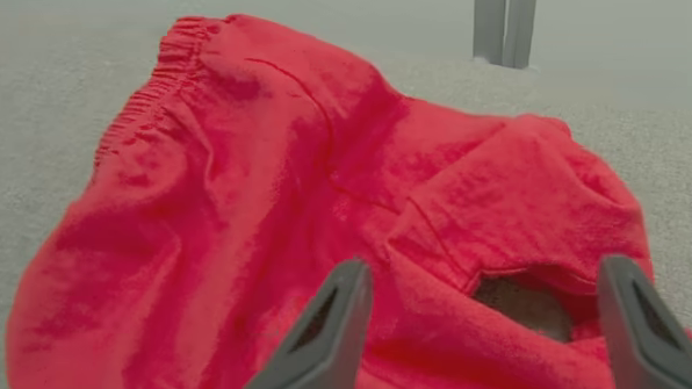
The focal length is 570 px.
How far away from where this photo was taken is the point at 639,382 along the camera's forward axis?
0.07 m

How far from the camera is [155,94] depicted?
10.34 inches

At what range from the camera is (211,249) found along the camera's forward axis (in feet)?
0.73

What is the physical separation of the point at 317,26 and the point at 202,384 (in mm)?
687

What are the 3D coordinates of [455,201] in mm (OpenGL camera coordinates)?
(37, -3, -190)

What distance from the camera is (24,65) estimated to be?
427 millimetres

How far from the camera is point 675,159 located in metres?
0.29

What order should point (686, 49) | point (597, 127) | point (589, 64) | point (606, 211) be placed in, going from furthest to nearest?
point (589, 64), point (686, 49), point (597, 127), point (606, 211)

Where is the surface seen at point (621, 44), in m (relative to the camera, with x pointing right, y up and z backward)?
(0.317, 0.175, -0.625)

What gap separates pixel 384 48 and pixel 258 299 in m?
0.63

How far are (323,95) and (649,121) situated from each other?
0.709 feet

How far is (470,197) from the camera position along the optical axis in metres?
0.19

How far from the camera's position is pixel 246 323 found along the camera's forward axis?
200mm

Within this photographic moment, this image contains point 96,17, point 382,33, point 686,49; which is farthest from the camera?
point 382,33

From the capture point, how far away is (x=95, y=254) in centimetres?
21.3

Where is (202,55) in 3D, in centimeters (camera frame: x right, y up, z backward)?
(-5.9, 5.9, -26.5)

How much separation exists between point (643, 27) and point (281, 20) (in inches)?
18.79

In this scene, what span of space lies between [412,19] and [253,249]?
60.0cm

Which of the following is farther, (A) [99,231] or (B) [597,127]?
(B) [597,127]

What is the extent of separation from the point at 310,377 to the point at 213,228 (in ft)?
0.51

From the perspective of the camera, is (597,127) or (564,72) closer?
(597,127)

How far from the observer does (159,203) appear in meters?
0.23

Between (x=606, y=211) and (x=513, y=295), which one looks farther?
(x=513, y=295)
